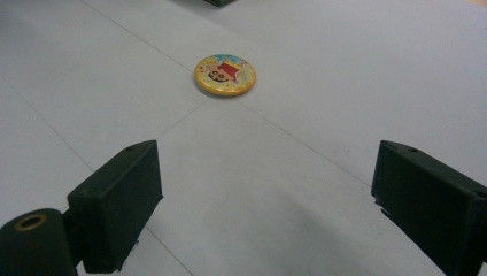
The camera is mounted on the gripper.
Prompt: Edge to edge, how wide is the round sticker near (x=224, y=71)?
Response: 4.3 centimetres.

